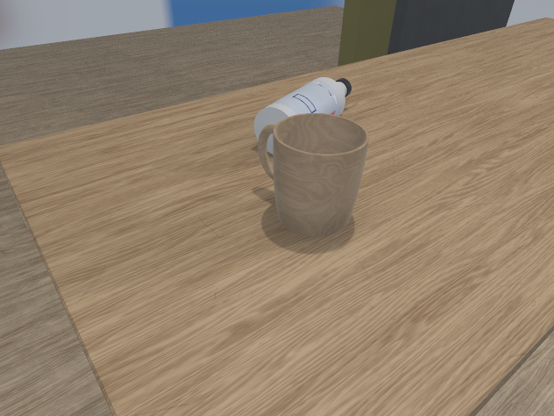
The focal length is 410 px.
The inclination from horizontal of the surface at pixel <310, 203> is 87 degrees.
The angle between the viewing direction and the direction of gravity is 54 degrees.
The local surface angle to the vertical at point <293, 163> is 1 degree.
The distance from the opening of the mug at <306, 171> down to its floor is 87 mm.
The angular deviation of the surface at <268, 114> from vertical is 0 degrees.
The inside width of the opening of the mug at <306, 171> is 84 mm.
